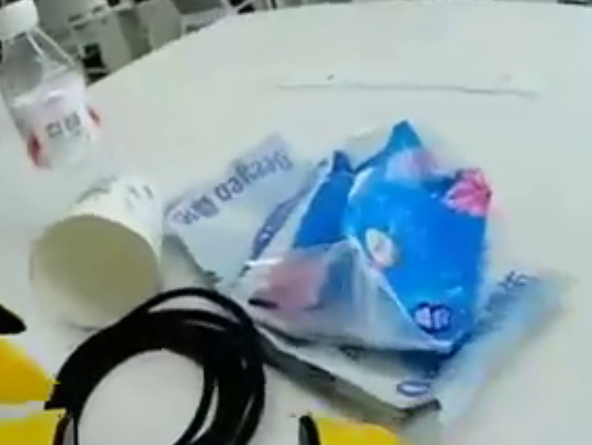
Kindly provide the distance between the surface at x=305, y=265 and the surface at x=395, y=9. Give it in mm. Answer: 796 millimeters
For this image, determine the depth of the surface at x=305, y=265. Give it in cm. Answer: 16.9 centimeters
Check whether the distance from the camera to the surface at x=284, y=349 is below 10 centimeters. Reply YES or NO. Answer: NO
